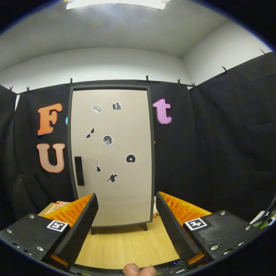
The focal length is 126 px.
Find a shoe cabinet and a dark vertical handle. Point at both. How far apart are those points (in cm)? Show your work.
Shoe cabinet: pixel (111, 156), depth ≈ 43.4 cm
Dark vertical handle: pixel (79, 171), depth ≈ 41.7 cm
Gap across the image ≈ 13.1 cm
Depth gap = 43.4 - 41.7 = 1.7 cm
Straight-line distance = √(gap across the image² + depth gap²) = √(13.1² + 1.7²) = 13.2 cm
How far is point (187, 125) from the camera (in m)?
1.090
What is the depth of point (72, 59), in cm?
126.4
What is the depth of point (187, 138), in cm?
107.9
